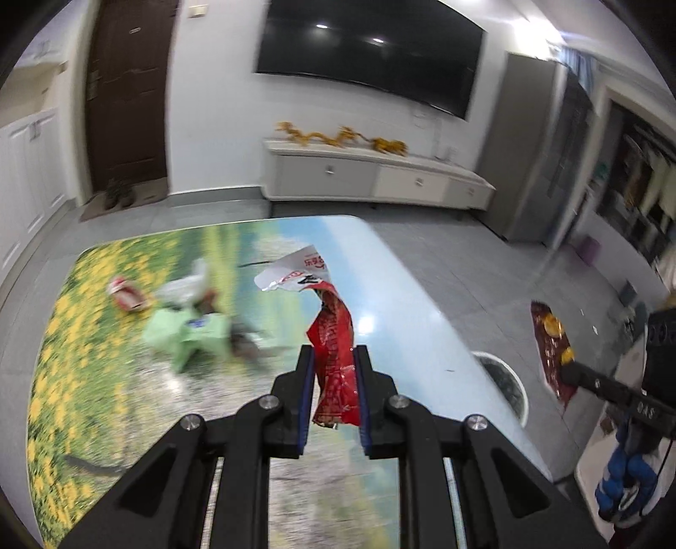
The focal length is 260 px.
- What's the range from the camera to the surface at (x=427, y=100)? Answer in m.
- Roughly 1.364 m.
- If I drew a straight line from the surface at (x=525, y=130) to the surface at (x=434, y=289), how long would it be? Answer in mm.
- Straight line: 1650 mm.
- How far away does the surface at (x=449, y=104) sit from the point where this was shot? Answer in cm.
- Depth: 141.3 cm.
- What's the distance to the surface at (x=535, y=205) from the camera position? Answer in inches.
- It's 65.5 in away.
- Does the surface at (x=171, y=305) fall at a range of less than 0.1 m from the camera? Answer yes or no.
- No.
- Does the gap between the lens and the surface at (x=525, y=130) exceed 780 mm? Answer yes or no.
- Yes.
